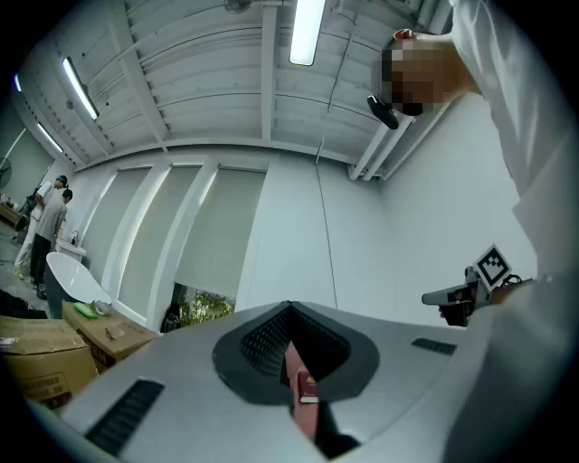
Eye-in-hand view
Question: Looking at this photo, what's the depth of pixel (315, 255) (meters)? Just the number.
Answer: 1.22

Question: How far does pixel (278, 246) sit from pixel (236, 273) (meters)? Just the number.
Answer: 0.50

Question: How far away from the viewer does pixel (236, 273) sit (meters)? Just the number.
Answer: 1.27

